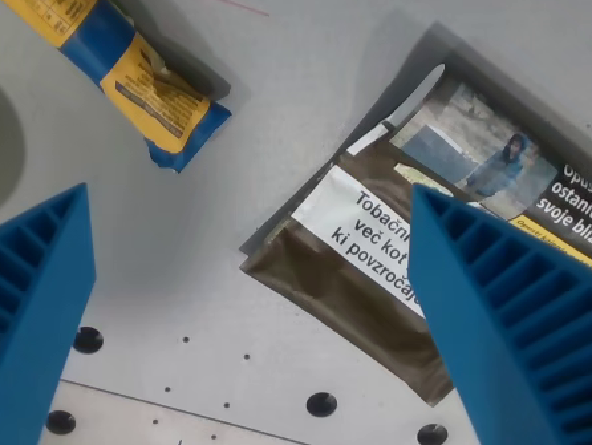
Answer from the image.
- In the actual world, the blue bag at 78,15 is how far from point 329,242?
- 16.8 cm
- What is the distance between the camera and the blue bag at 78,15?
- 33.1 cm
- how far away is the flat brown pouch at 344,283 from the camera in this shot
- 42.1 cm
